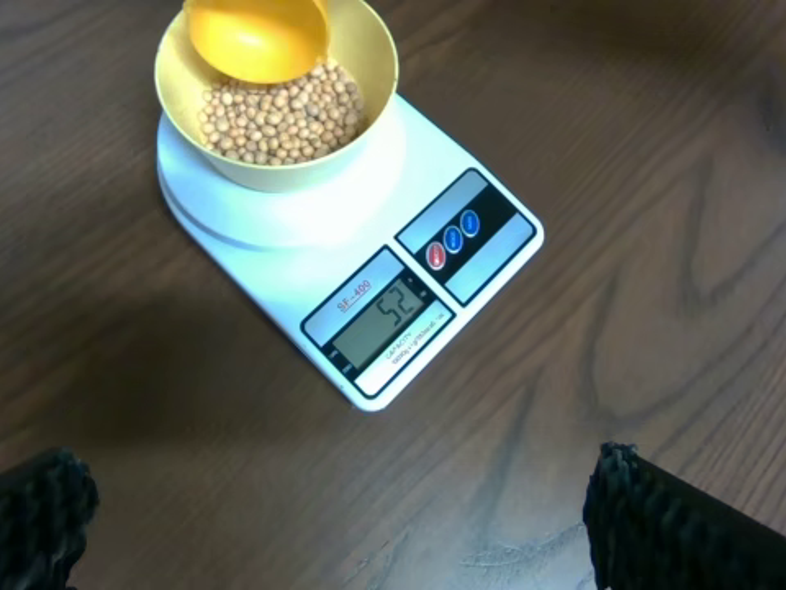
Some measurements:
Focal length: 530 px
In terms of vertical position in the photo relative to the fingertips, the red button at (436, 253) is further up.
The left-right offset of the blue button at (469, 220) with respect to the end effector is 71 mm right.
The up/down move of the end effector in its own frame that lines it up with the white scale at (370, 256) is 37 mm down.
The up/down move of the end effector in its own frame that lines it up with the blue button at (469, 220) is 23 mm down.
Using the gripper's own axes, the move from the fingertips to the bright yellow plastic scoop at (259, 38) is 42 mm left, 71 mm up and 224 mm forward.
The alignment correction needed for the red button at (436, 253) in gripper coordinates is 52 mm right and 38 mm down.
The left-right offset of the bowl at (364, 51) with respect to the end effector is 11 mm right.
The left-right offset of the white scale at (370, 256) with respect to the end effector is 15 mm right.
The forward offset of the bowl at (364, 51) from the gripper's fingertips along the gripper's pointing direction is 246 mm.
